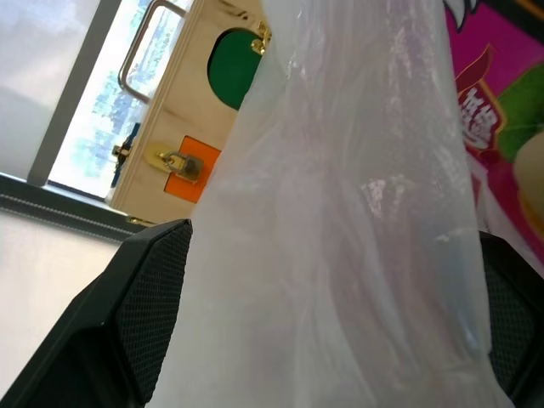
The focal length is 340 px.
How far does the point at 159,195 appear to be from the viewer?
0.271 meters

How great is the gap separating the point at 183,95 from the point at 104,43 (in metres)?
0.499

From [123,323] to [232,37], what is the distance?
28.4cm

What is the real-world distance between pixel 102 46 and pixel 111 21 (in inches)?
2.00

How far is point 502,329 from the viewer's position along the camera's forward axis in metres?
0.070

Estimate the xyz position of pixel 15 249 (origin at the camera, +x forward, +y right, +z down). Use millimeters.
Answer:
(549, -422, 73)

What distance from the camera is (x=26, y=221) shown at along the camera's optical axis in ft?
1.834

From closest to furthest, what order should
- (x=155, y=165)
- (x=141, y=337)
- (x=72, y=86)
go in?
(x=141, y=337) < (x=155, y=165) < (x=72, y=86)

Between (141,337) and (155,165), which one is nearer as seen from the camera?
(141,337)

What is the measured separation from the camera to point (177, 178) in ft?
0.902

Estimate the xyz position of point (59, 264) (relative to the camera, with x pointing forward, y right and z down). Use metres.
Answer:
(0.575, -0.365, 0.103)

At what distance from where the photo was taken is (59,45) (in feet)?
1.986

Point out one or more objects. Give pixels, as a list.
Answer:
- translucent white plastic bag (357, 255)

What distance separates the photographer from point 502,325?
2.77 inches

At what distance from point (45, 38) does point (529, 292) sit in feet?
2.523

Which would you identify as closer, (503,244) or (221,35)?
(503,244)

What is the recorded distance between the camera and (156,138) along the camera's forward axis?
0.268 m

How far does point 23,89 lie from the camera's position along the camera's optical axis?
1.942 feet
